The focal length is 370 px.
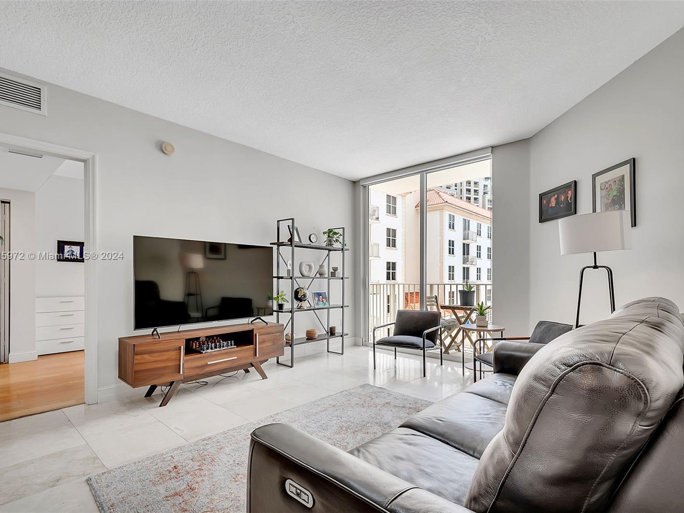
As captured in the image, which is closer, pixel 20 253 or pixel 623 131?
pixel 623 131

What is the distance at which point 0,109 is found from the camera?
2.92m

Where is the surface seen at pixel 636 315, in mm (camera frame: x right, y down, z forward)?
(863, 174, 1063)

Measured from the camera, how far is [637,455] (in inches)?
25.1

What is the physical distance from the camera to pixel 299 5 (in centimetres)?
215

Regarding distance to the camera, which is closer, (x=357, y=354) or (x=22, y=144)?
(x=22, y=144)

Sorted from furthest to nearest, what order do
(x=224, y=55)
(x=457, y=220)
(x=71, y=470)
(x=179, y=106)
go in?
(x=457, y=220), (x=179, y=106), (x=224, y=55), (x=71, y=470)

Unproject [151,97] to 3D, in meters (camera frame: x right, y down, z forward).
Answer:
(-1.67, -1.39, 3.33)

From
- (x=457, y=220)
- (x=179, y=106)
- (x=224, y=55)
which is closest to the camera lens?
(x=224, y=55)

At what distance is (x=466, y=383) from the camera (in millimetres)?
3733

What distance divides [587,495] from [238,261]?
12.6 feet

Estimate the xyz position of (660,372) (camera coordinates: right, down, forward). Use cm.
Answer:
(54, 20, 61)

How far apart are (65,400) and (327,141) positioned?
11.7 feet

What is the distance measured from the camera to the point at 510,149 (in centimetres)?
424

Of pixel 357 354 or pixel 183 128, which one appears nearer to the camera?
pixel 183 128

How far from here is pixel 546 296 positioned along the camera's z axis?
12.3 ft

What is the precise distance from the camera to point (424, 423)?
66.0 inches

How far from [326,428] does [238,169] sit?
3.07 m

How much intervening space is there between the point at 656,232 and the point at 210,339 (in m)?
3.81

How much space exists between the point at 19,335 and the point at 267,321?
3350 mm

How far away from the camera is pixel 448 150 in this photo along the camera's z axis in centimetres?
458

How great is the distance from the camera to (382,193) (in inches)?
232

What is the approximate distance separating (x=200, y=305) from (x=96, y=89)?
6.83 feet
